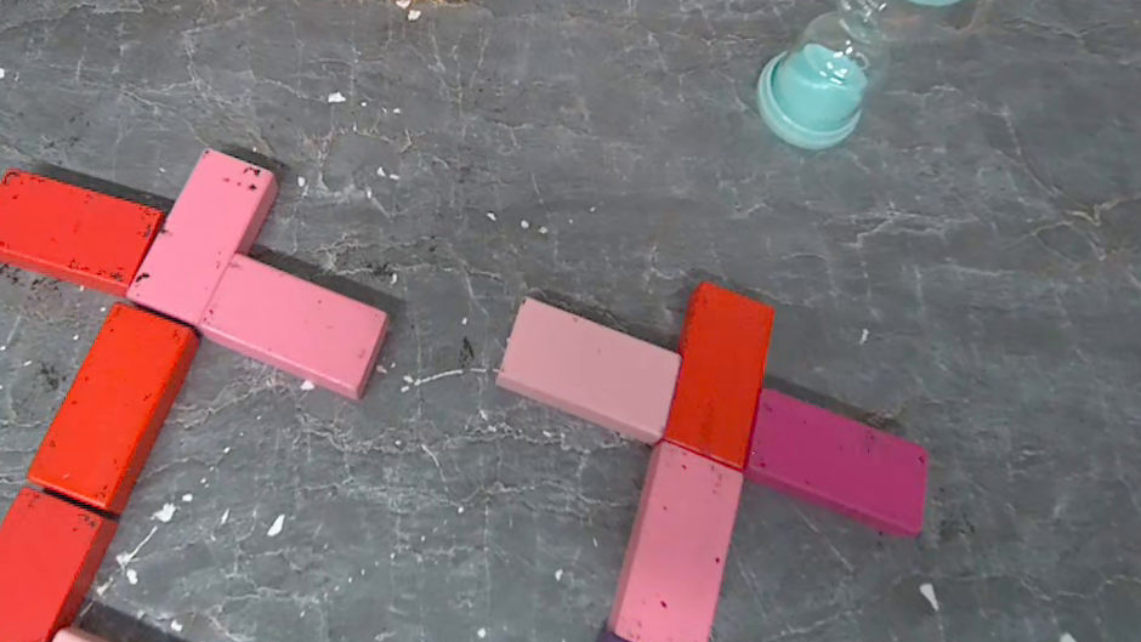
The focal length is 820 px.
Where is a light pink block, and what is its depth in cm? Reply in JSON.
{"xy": [577, 367], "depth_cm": 28.7}
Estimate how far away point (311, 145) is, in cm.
33.0
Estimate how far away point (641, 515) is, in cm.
27.1
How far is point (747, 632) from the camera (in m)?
0.27
